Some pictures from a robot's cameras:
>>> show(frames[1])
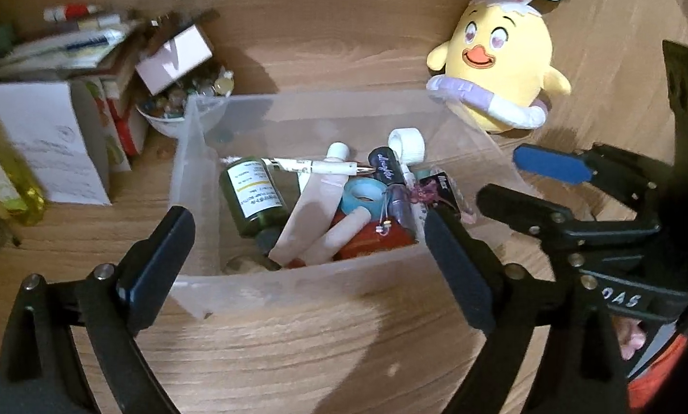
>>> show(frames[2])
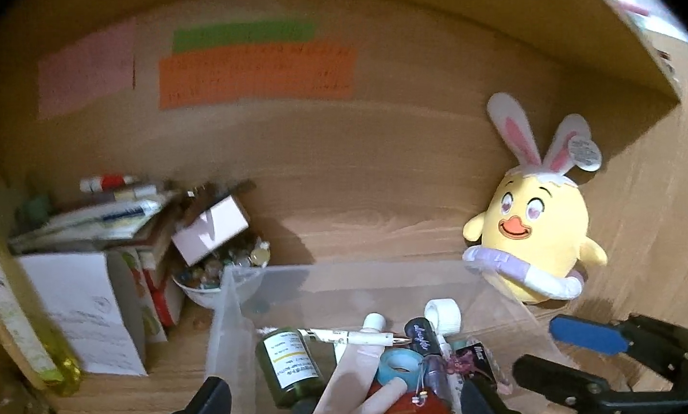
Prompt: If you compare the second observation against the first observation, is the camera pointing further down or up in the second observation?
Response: up

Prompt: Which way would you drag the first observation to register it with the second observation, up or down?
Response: down

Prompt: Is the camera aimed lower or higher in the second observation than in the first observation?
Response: higher

